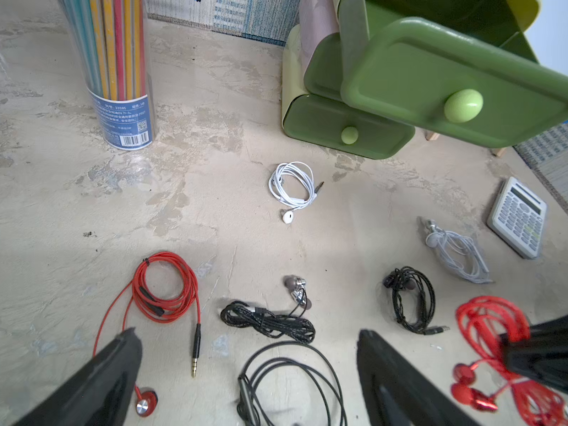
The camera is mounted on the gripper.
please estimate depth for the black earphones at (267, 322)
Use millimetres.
Estimated at 232mm.
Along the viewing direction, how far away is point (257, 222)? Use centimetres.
29.3cm or so.
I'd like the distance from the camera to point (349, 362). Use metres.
I'd estimate 0.258m.
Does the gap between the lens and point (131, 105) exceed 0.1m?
yep
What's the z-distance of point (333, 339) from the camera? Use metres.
That's 0.263m.
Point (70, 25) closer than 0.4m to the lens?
yep
